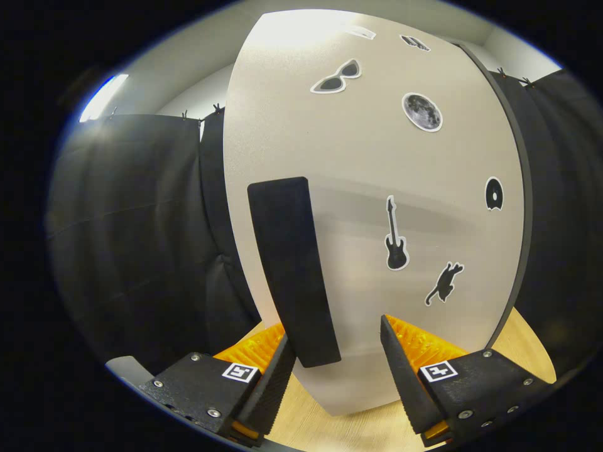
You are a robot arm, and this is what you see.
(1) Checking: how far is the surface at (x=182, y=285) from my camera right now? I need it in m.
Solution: Approx. 0.879 m.
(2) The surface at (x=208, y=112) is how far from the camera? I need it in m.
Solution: Approx. 1.004 m.
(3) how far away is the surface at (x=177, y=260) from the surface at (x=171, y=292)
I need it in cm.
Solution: Approx. 18.7 cm.
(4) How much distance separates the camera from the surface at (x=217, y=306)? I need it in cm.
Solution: Approx. 97.6 cm.
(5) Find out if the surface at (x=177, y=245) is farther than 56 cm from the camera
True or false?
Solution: True.
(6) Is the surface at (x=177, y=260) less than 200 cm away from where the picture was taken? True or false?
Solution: True.
